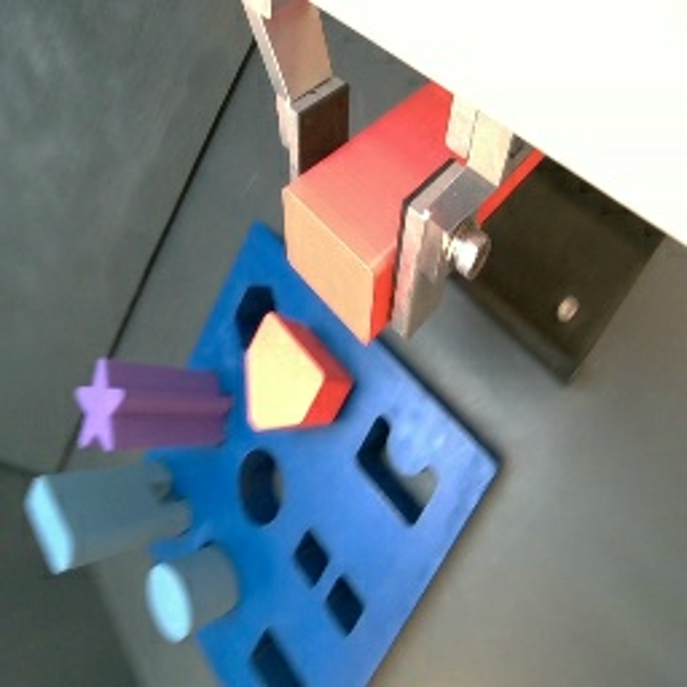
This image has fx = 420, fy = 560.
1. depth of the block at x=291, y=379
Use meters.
0.255 meters
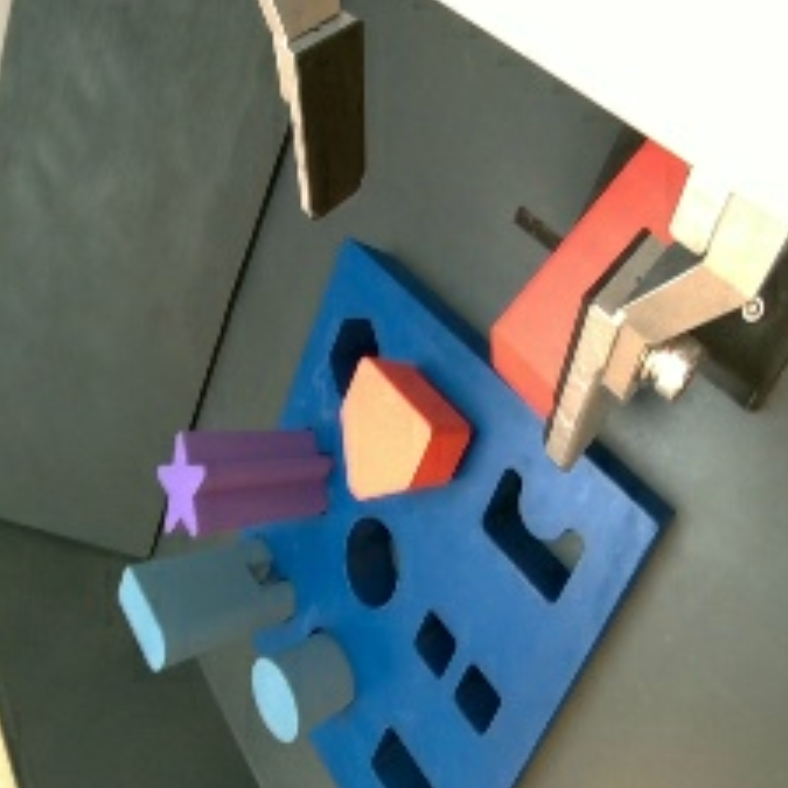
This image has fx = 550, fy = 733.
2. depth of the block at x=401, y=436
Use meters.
0.273 meters
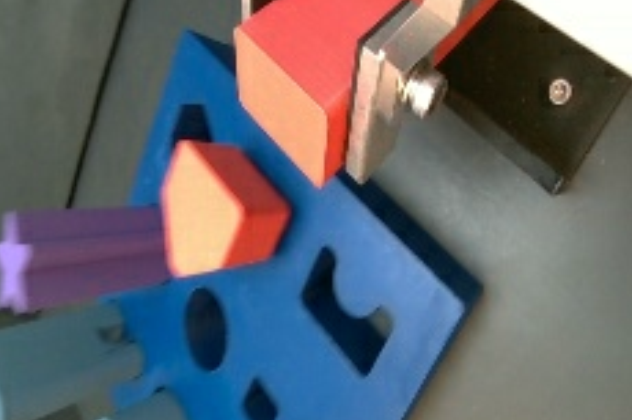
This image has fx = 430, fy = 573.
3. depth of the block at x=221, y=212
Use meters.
0.216 meters
